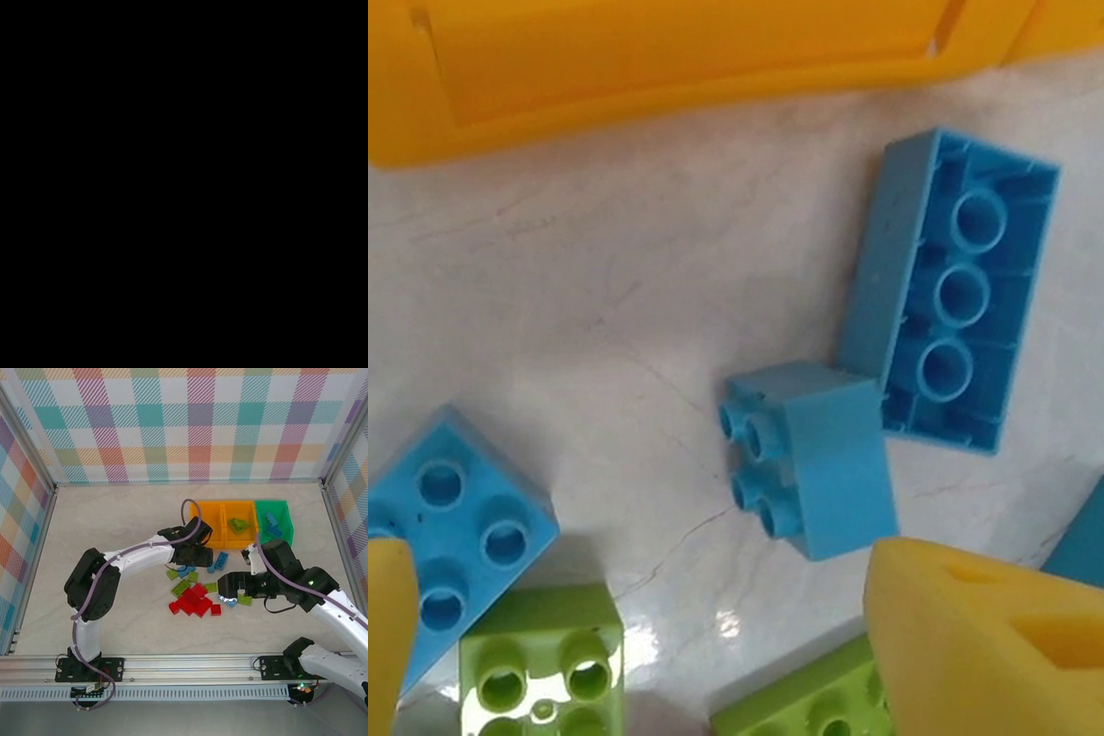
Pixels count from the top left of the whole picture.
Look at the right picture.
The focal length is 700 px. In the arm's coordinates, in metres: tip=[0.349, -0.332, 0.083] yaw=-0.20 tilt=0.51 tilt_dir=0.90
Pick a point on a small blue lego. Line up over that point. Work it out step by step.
Small blue lego: pixel (809, 456)
Going straight down, the gripper lands at: (569, 473)
Gap right in the picture ≈ 0.040 m
Gap up in the picture ≈ 0.008 m
Picture right, in the arm's axes = (cos(yaw), sin(yaw)) = (cos(-0.20), sin(-0.20)) = (0.980, -0.199)
Picture up, in the arm's axes = (-sin(yaw), cos(yaw)) = (0.199, 0.980)
Move = gap right × picture right + gap up × picture up = 0.040 × (0.980, -0.199) + 0.008 × (0.199, 0.980) = (0.041, 0.000) m
Goal = tip + move = (0.349, -0.332) + (0.041, 0.000) = (0.390, -0.332) m
Length of the move = √(0.041² + 0.000²) = 0.041 m
Lined up already (within 0.02 m)? 0.041 ≥ 0.02, so no
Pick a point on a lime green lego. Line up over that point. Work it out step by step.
Lime green lego: pixel (543, 665)
Going straight down, the gripper lands at: (569, 473)
Gap right in the picture ≈ -0.009 m
Gap up in the picture ≈ -0.032 m
Picture right, in the arm's axes = (cos(yaw), sin(yaw)) = (cos(-0.20), sin(-0.20)) = (0.980, -0.199)
Picture up, in the arm's axes = (-sin(yaw), cos(yaw)) = (0.199, 0.980)
Move = gap right × picture right + gap up × picture up = -0.009 × (0.980, -0.199) + (-0.032) × (0.199, 0.980) = (-0.015, -0.030) m
Goal = tip + move = (0.349, -0.332) + (-0.015, -0.030) = (0.334, -0.362) m
Length of the move = √((-0.015)² + (-0.030)²) = 0.034 m
Lined up already (within 0.02 m)? 0.034 ≥ 0.02, so no
